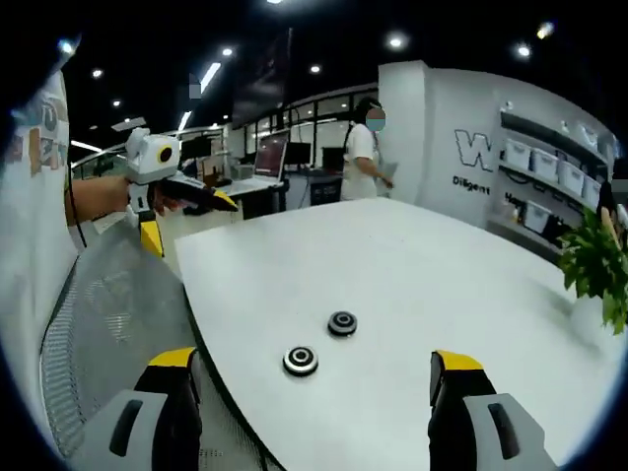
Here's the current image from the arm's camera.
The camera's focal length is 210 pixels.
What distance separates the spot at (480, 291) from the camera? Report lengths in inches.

13.0 inches

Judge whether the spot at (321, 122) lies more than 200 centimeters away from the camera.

yes

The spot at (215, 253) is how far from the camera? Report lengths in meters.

0.509 meters

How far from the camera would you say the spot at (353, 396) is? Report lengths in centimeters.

17.6 centimeters

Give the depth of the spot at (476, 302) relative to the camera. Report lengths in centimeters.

30.0 centimeters

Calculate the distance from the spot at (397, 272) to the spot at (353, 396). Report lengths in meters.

0.297 meters

